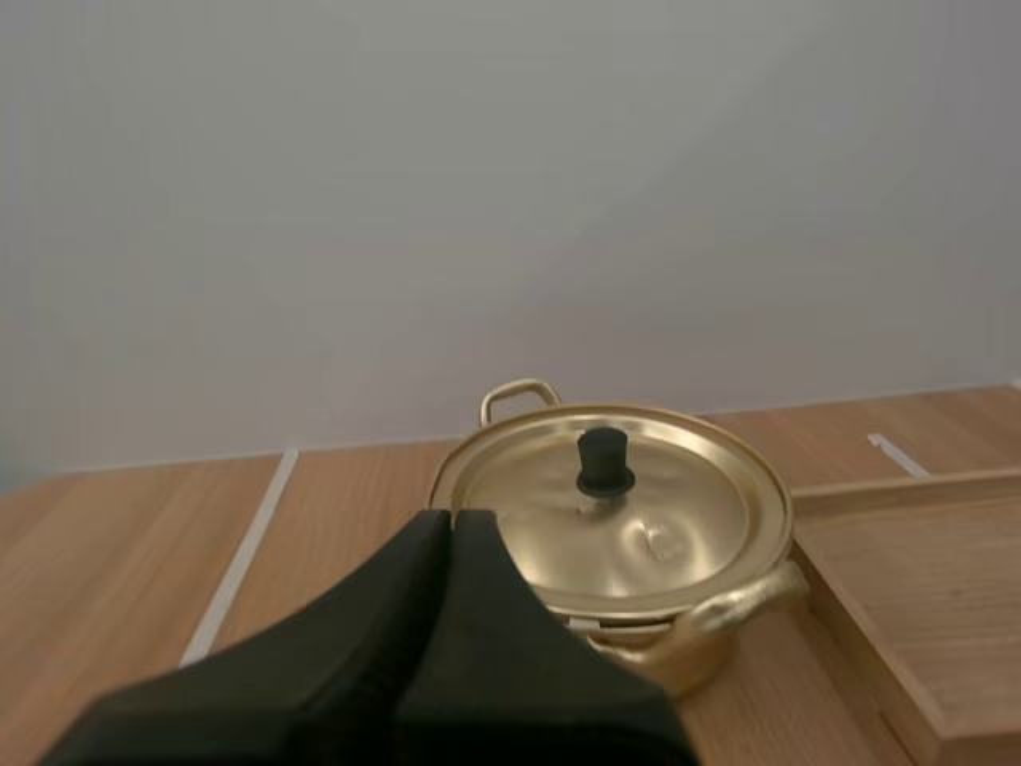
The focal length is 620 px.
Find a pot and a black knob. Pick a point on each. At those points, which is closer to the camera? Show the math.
Pot: at (638, 613), depth ≈ 22.1 cm
Black knob: at (602, 460), depth ≈ 28.2 cm
Comparison: 22.1 < 28.2
Closer to the camera: pot
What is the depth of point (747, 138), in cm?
42.9
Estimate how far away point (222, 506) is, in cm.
43.8
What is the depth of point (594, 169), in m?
0.431
